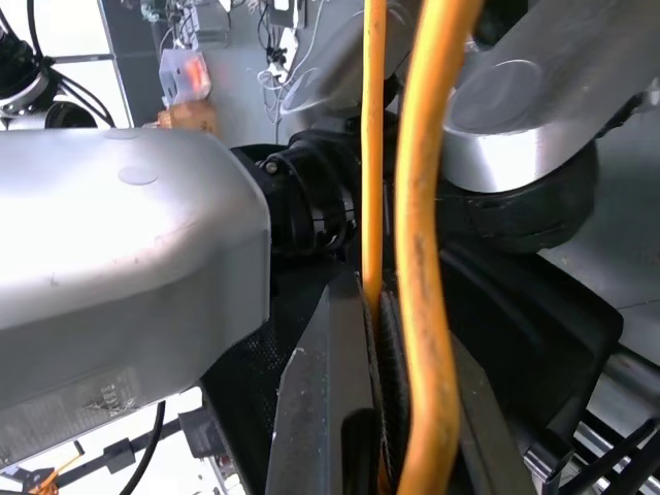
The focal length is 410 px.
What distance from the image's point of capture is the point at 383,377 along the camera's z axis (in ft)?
0.250

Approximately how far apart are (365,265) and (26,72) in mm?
406

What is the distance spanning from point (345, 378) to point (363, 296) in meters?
0.021

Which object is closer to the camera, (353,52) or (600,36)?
(600,36)

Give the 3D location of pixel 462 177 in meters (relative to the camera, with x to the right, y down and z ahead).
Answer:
(0.079, -0.040, 0.234)

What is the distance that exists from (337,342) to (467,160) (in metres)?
0.186

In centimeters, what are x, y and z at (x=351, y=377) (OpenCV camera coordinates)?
(0.4, 2.1, 6.4)

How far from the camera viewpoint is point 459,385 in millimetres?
66

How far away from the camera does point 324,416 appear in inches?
2.42

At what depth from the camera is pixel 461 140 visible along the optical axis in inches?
8.81

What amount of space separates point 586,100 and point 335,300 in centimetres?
18.7

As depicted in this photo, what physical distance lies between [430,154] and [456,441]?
4.3 centimetres

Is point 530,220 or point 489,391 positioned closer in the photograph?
point 489,391

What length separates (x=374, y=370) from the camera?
6.7 cm

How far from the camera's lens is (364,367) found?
0.215 feet

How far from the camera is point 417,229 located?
2.40 inches

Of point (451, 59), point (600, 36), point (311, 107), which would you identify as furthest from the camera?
point (311, 107)

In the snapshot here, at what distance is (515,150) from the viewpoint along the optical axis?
20.6 cm

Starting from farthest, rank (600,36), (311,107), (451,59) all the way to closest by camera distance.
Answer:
(311,107) → (600,36) → (451,59)

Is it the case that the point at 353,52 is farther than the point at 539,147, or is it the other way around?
the point at 353,52

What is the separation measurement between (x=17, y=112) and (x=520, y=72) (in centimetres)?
40.0

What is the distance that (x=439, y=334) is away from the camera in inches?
2.36

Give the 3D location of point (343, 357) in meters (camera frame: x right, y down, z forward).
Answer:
(0.003, 0.018, 0.067)
